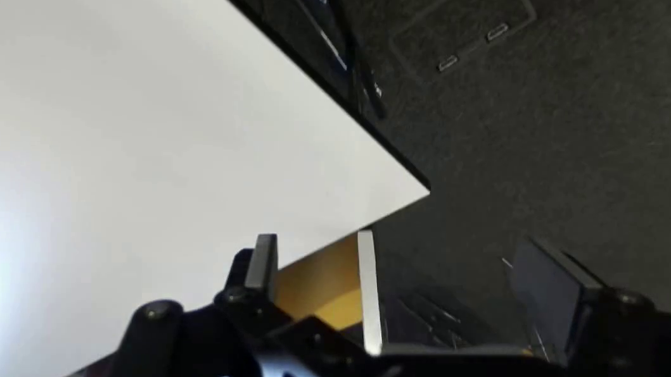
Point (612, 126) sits 1.50 m from the camera.
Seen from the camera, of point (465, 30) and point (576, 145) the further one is point (576, 145).
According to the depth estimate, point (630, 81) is 1.38 m from the camera.
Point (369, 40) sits 1.23 m from the camera.
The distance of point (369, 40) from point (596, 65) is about 0.68 m.
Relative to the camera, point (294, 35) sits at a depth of 1.21 m.
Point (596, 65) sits 1.33 m from the camera.
